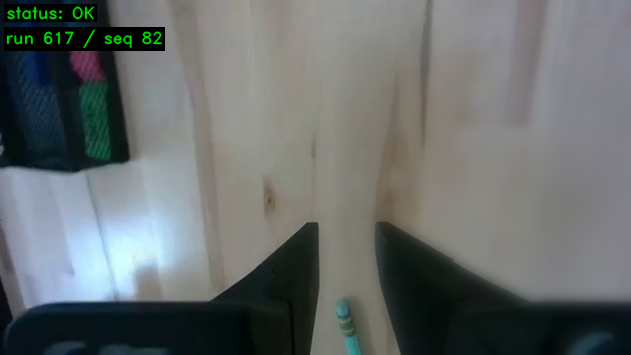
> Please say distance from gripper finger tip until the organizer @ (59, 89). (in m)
Approximately 0.197 metres.
